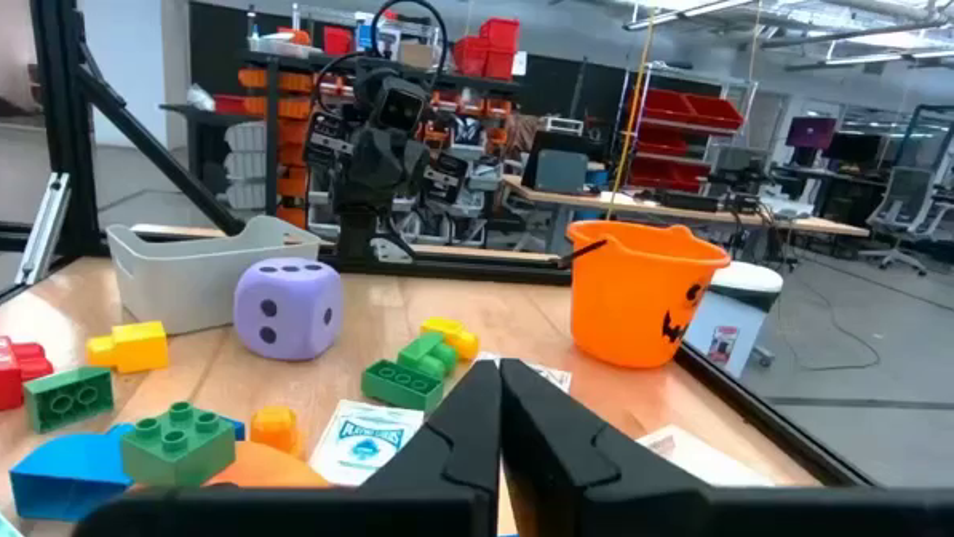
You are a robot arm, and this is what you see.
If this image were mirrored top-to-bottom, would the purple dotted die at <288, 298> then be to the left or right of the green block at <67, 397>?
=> right
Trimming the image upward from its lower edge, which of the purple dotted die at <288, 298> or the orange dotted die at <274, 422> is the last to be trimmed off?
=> the purple dotted die
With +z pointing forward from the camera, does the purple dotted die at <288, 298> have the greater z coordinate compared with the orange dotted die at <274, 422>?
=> yes
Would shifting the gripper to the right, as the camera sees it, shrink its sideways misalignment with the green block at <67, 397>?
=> no
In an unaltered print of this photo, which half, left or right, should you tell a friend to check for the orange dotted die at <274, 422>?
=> left
